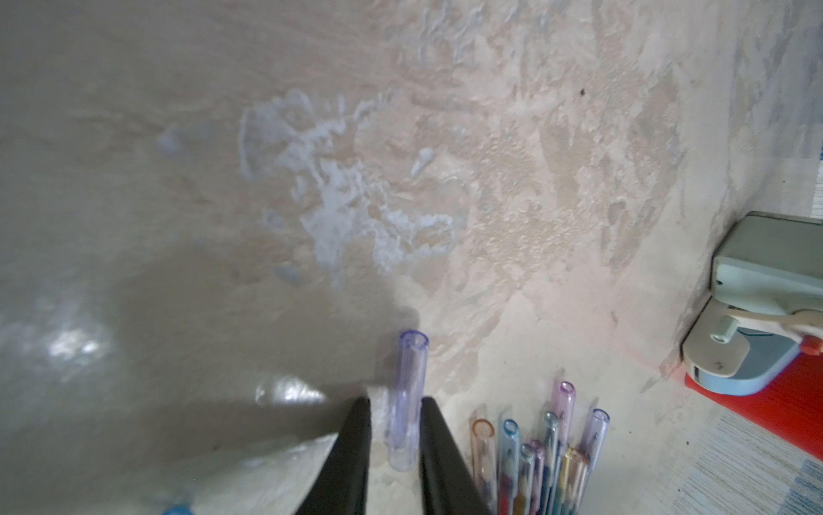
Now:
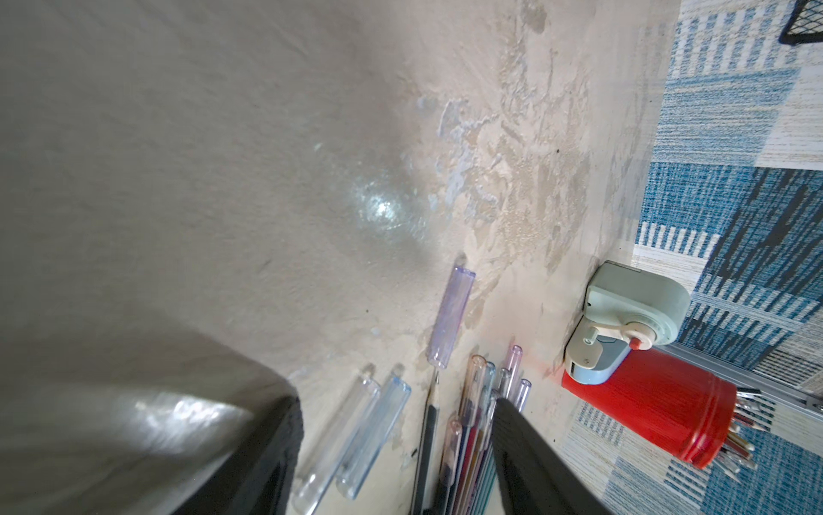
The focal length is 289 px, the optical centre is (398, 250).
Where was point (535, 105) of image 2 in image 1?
[492, 37]
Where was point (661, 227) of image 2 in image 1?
out of view
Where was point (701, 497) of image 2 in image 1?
out of view
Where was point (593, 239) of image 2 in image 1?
[714, 189]
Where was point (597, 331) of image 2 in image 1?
[736, 322]
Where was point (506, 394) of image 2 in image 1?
[558, 442]
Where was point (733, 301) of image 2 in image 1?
out of view
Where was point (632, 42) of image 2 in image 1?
out of view
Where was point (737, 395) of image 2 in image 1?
out of view
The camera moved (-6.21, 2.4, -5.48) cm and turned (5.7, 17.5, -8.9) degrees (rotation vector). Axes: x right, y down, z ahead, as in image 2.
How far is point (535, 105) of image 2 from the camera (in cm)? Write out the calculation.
Same point in image 1: (492, 37)
Lens distortion: small, but non-square pixels can throw off triangulation
Depth ≈ 14.8 cm
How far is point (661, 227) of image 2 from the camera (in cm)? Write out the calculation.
Same point in image 1: out of view, so can't triangulate
Depth ≈ 52.6 cm
